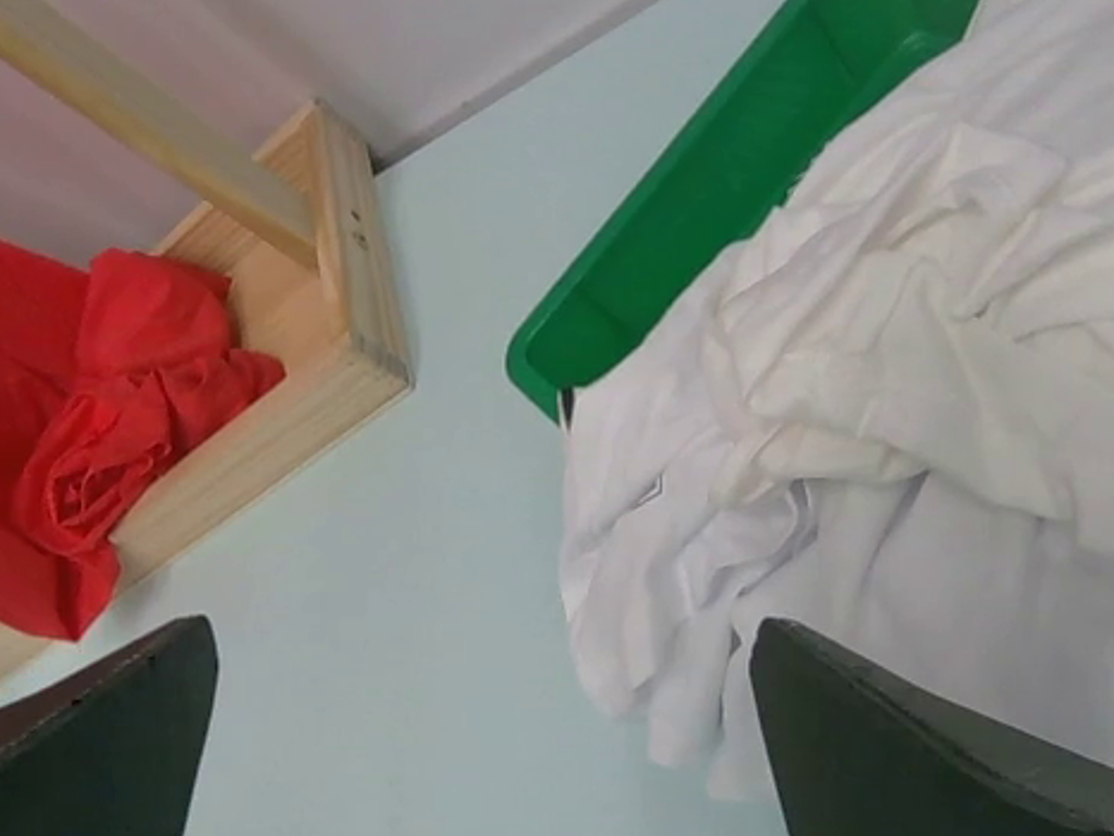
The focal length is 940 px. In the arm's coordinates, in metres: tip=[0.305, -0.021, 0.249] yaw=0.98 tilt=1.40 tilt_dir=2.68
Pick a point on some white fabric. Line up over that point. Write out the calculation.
White fabric: pixel (988, 302)
Where the gripper would land: (902, 817)
Offset right in the picture ~ 0.075 m
Offset up in the picture ~ 0.094 m
Picture right, in the arm's axes = (cos(yaw), sin(yaw)) = (cos(0.98), sin(0.98)) = (0.557, 0.830)
Picture up, in the arm's axes = (-sin(yaw), cos(yaw)) = (-0.830, 0.557)
Move = offset right * picture right + offset up * picture up = 0.075 * (0.557, 0.830) + 0.094 * (-0.830, 0.557) = (-0.036, 0.115) m
New position = tip + move = (0.305, -0.021) + (-0.036, 0.115) = (0.269, 0.094) m
Distance to move = sqrt((-0.036)**2 + 0.115**2) = 0.121 m
Lined up before the move (within 0.02 m)? 0.121 >= 0.02, so no
